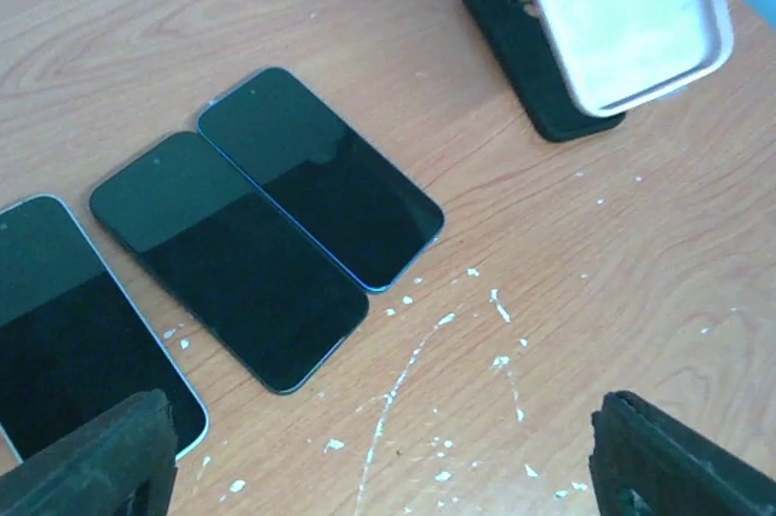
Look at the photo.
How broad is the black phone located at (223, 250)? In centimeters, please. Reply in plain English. The estimated width of the black phone located at (223, 250) is 6.9 centimeters.
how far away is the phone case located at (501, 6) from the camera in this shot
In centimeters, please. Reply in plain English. The phone case located at (501, 6) is at a depth of 43.1 centimeters.
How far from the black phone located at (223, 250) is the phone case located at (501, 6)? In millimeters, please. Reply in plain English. Measured point to point, the phone case located at (501, 6) and the black phone located at (223, 250) are 290 millimeters apart.
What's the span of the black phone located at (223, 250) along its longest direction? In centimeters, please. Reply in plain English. The longest side of the black phone located at (223, 250) is approximately 14.6 centimeters.
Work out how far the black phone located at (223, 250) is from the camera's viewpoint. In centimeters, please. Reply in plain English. Measured from the camera, the black phone located at (223, 250) is 29.1 centimeters away.
